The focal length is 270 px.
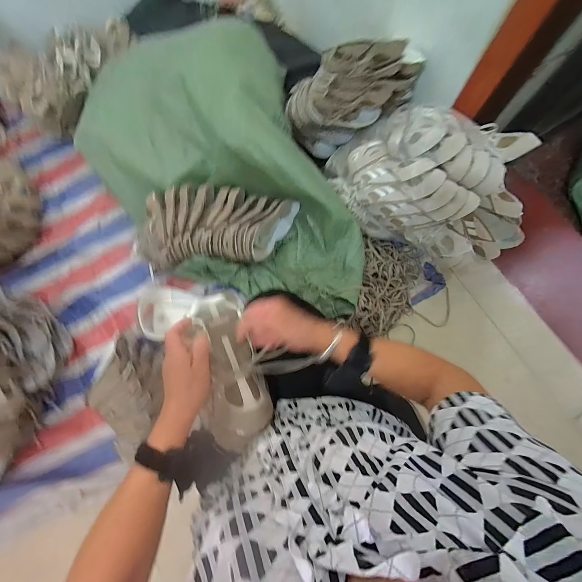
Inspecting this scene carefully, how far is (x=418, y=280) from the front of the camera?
0.927 metres

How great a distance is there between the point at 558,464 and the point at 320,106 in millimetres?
920

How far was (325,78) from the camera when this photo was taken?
761mm

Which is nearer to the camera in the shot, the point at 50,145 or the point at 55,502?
the point at 55,502

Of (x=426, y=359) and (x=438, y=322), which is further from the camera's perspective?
(x=438, y=322)

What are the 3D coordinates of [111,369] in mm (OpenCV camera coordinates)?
(-476, 208, 719)

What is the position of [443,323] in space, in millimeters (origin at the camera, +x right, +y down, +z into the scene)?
(497, 108, 887)

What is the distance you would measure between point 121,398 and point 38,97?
1.038 metres

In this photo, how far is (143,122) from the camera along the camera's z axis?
0.815 m

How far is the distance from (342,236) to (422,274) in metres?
0.337

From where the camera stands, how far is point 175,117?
0.814 metres

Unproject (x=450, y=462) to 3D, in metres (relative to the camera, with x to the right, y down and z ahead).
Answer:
(0.137, 0.147, 0.233)

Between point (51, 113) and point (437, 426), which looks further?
point (51, 113)

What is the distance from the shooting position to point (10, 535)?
737 millimetres

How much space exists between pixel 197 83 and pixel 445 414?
943mm

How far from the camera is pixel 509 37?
1.964 feet

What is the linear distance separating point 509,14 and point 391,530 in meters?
0.959

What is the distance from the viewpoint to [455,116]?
2.336 feet

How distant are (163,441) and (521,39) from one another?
3.285 ft

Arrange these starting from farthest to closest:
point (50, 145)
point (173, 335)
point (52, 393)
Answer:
1. point (50, 145)
2. point (52, 393)
3. point (173, 335)

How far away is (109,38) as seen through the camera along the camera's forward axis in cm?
97.1

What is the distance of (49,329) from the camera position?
82.0 cm

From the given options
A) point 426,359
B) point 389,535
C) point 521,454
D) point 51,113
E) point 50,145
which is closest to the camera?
point 389,535
